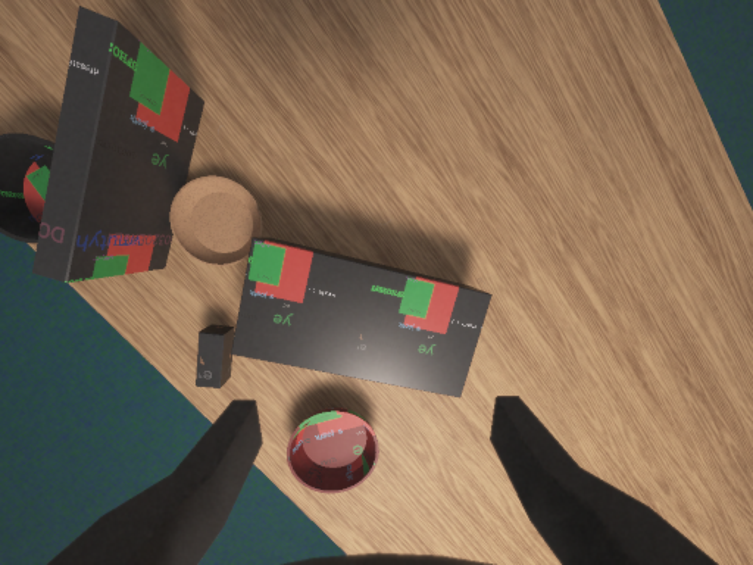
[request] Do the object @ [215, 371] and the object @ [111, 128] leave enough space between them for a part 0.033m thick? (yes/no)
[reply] yes
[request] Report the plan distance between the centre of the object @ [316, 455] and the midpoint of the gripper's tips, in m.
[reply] approx. 0.144m
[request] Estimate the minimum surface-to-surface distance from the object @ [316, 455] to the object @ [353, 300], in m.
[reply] approx. 0.046m
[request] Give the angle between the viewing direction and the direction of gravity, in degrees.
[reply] approx. 10 degrees
